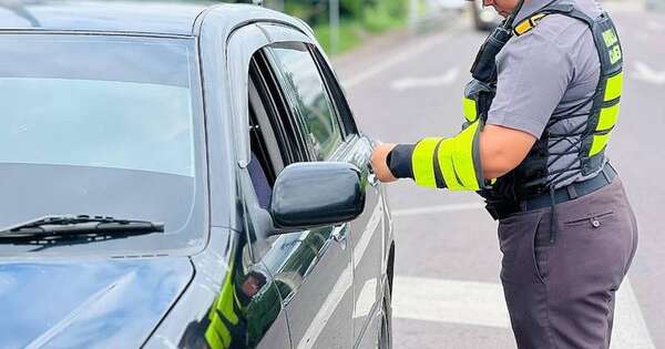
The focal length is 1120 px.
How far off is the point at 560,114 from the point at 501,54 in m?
0.25

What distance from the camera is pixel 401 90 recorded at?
1861cm

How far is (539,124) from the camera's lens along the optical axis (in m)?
3.15

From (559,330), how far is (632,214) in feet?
1.55

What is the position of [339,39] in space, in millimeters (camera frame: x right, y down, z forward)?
(176, -3307, 27359)

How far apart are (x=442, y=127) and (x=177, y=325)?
37.9 feet

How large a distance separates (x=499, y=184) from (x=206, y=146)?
3.44ft

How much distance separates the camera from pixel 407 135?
42.8 feet

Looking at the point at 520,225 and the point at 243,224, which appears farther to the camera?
the point at 520,225

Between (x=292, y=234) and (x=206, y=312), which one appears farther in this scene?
(x=292, y=234)

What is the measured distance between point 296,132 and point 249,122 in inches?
12.5

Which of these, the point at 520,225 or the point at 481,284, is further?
the point at 481,284

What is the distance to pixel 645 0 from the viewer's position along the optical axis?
5822 centimetres

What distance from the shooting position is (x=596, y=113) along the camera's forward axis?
10.8 feet

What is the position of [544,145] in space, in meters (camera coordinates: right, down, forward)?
(0.63, -0.09, 3.34)

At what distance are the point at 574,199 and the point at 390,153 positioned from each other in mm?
577

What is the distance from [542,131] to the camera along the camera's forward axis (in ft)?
10.5

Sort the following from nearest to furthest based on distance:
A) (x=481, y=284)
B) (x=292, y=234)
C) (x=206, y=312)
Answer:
(x=206, y=312) < (x=292, y=234) < (x=481, y=284)

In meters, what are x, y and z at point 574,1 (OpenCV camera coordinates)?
(0.73, -0.52, 3.35)

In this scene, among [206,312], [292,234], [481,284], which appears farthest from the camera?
[481,284]

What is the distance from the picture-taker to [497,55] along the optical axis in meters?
3.33

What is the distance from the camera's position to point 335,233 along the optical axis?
3416 mm

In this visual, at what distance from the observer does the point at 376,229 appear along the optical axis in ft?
14.1
